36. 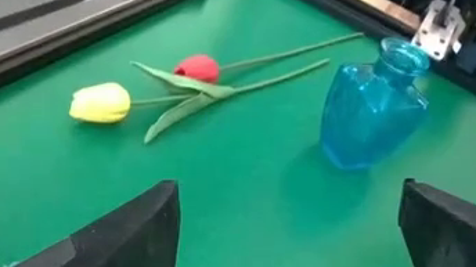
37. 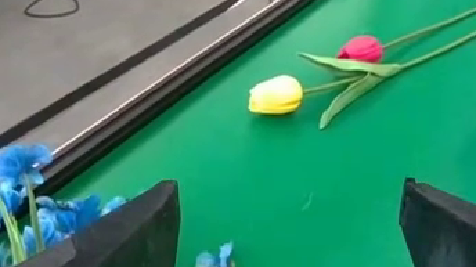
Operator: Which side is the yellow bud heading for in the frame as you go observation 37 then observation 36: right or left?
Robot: Left.
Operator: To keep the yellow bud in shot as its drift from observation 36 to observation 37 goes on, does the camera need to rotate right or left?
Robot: Right.
